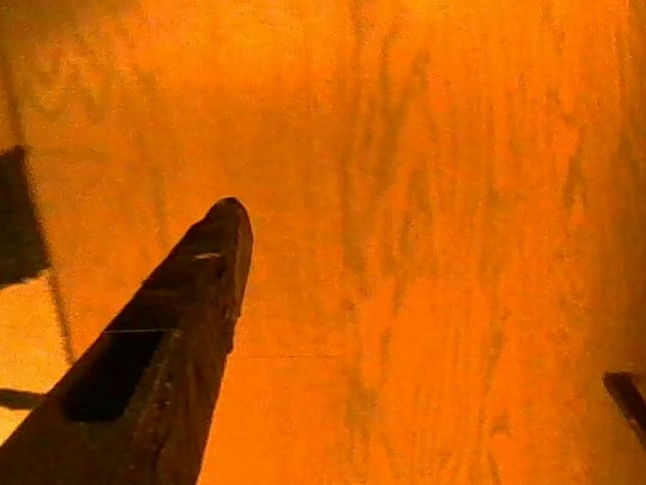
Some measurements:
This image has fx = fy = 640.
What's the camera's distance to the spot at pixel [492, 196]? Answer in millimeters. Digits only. 477
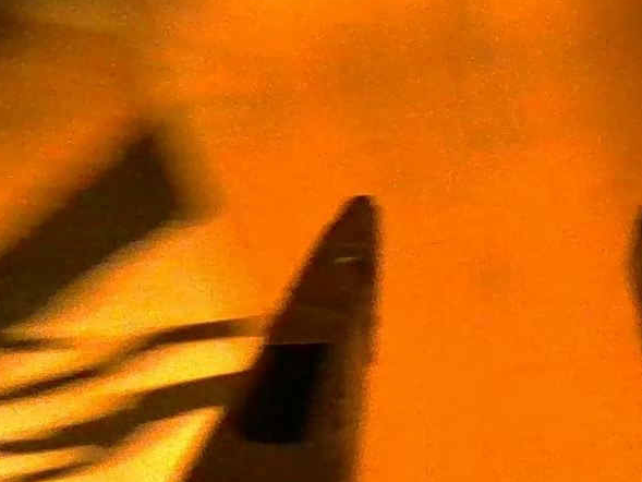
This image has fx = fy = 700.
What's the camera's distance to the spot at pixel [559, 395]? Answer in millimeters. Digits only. 664
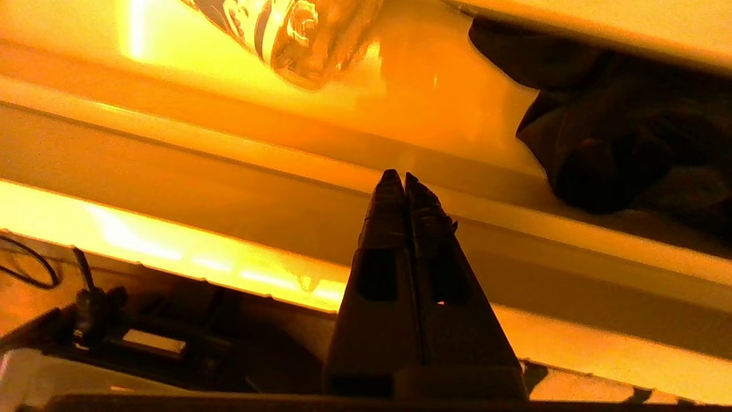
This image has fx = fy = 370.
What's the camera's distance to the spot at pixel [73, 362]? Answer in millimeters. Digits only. 382
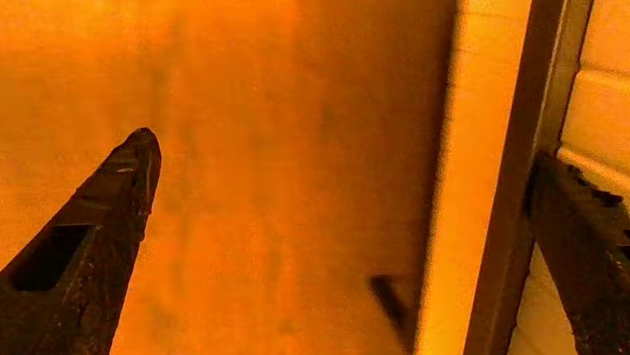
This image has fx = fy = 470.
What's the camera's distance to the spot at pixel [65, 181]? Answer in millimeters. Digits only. 373
